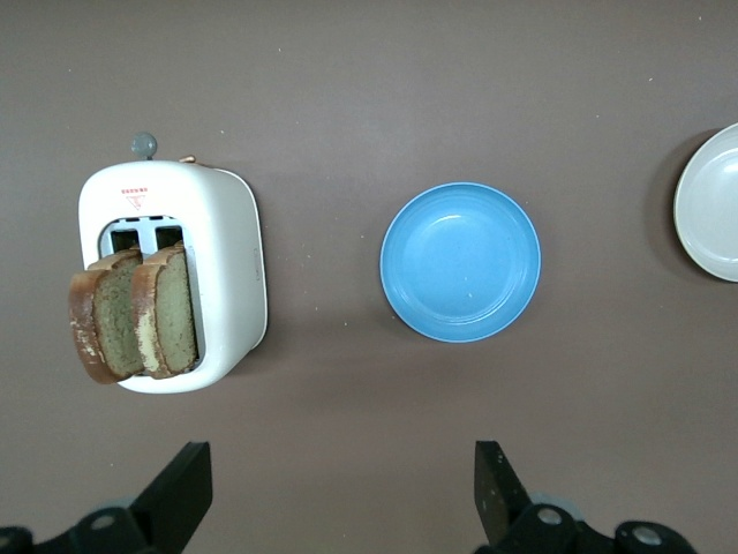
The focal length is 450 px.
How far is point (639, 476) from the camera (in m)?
0.614
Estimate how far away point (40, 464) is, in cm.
60.8
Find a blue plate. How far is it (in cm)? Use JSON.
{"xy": [459, 264], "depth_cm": 56.5}
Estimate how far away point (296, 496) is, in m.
0.616
